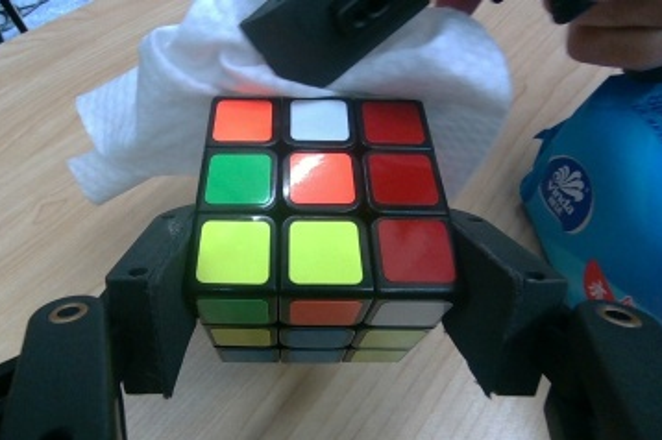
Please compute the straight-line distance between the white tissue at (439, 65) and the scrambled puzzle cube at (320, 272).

That's roughly 6.2 centimeters.

